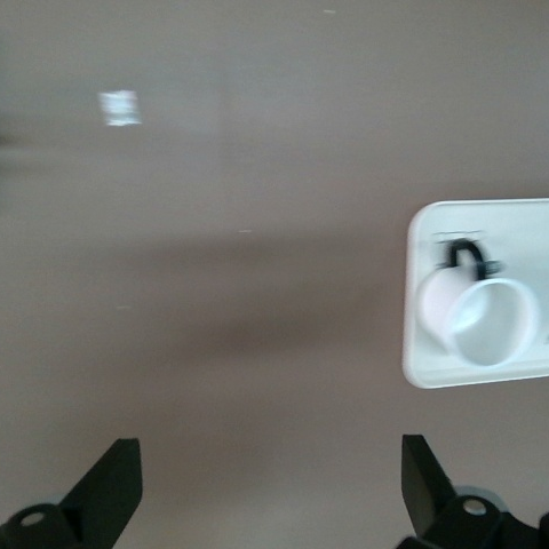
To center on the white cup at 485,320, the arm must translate right.
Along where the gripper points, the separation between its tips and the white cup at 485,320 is 33.7 centimeters.
